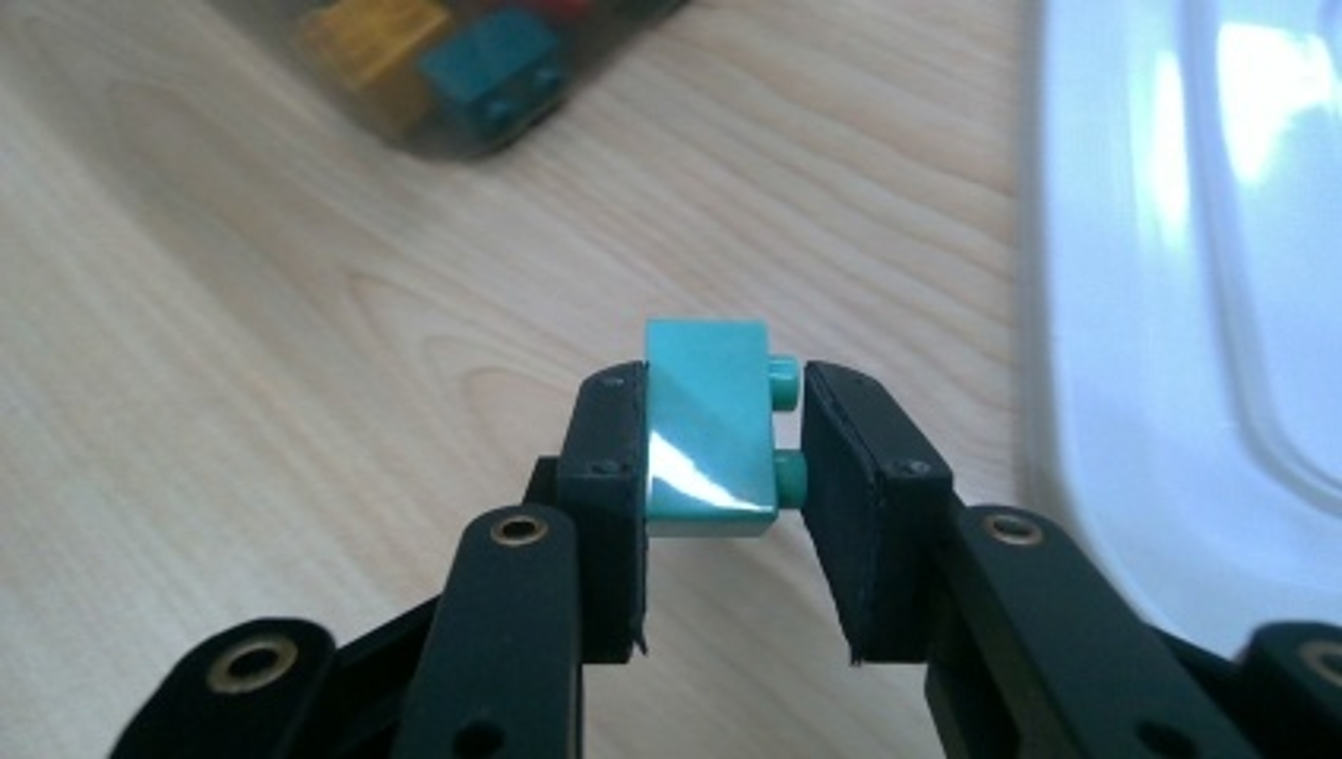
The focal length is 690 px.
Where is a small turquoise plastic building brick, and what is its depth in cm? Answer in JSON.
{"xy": [723, 482], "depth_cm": 9.0}
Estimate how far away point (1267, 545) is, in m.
0.120
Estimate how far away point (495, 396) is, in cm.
15.8
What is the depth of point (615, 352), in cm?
15.9
